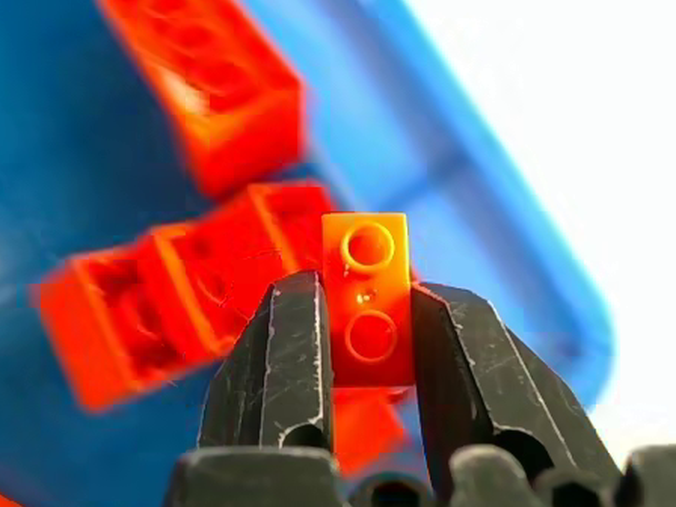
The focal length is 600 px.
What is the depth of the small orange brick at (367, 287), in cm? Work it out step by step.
Physical span ≈ 3.1 cm
Opposite edges: (366, 212), (369, 384)
Span in pixels = √((369 − 366)² + (384 − 212)²) = 172 px
Depth = focal length × physical span ÷ span in pixels = 600 × 3.1 ÷ 172 = 10.8 cm
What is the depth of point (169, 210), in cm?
16.2
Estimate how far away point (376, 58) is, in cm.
18.1
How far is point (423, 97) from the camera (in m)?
0.181
